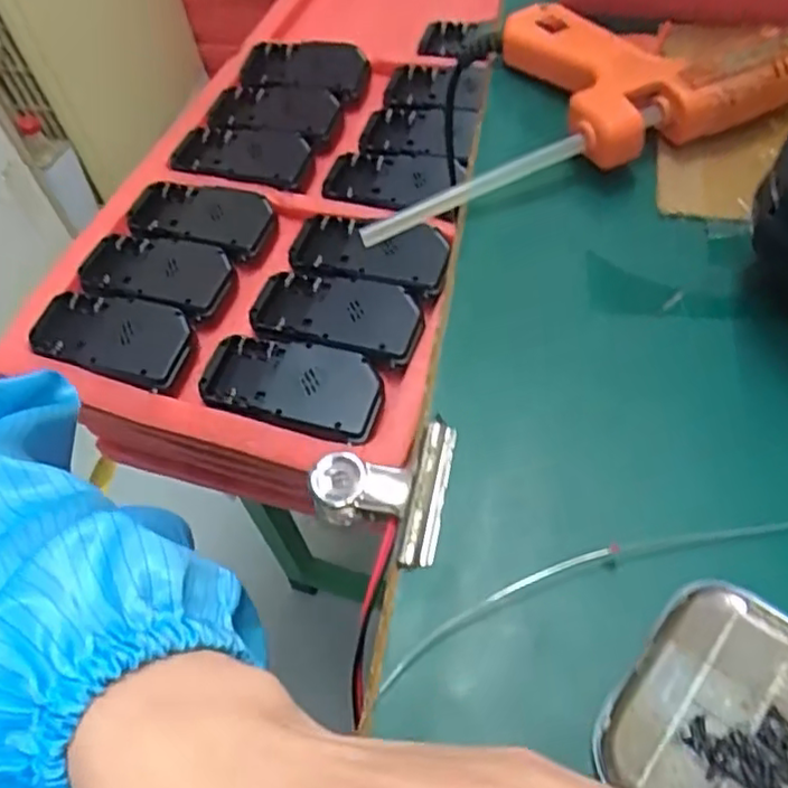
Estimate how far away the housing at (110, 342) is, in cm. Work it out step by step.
Opposite edges: (42, 314), (186, 359)
Actual size ≈ 10.2 cm
Apparent size = sqrt((186 - 42)^2 + (359 - 314)^2) = 151 px
Focal length ≈ 730 px
Depth = focal length * actual size / apparent size = 730 * 10.2 / 151 = 49.3 cm
